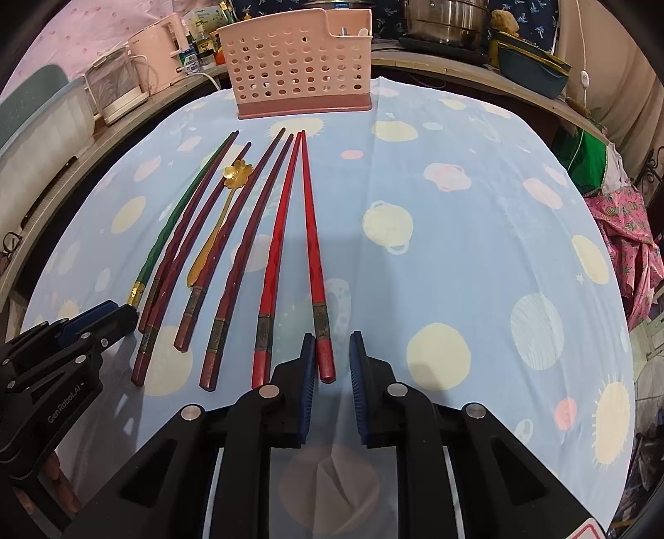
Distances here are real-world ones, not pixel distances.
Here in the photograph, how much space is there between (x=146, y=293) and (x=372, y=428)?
17.2 centimetres

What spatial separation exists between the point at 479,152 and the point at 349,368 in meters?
0.251

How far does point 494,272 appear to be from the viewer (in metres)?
0.140

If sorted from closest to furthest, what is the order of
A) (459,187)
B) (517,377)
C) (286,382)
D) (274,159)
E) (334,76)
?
(286,382), (517,377), (459,187), (274,159), (334,76)

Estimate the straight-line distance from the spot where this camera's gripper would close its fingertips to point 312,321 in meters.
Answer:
0.019

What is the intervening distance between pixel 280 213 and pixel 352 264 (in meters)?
0.066

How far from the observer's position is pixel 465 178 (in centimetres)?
19.0

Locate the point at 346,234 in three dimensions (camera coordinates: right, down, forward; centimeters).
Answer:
(0.8, -2.8, 16.1)

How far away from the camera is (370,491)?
3.37 inches

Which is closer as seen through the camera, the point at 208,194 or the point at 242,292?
the point at 242,292

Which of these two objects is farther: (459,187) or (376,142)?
(376,142)

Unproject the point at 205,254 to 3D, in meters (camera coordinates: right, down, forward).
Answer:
(-0.088, -0.017, 0.161)

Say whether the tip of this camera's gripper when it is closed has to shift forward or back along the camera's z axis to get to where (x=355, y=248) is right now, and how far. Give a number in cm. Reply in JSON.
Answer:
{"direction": "forward", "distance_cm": 2.6}

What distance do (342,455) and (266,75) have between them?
380 millimetres

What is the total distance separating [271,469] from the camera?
0.306 feet

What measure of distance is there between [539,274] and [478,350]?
8.1 cm

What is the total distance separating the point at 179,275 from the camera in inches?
6.06

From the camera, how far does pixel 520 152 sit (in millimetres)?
225

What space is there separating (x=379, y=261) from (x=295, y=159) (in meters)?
0.132

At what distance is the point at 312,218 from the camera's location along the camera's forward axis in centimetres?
16.9

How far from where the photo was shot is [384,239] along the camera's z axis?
0.157m

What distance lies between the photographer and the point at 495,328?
0.398 ft

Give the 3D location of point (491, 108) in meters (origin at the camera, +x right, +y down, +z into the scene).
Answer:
(0.271, -0.294, 0.306)

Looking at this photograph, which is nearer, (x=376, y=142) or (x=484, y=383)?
(x=484, y=383)

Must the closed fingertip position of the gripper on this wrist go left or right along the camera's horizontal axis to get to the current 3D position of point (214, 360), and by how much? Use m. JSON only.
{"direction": "left", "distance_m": 0.064}

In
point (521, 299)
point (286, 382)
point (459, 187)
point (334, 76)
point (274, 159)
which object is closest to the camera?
point (286, 382)

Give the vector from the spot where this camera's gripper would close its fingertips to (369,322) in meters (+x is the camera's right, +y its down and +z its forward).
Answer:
(0.017, -0.014, 0.001)
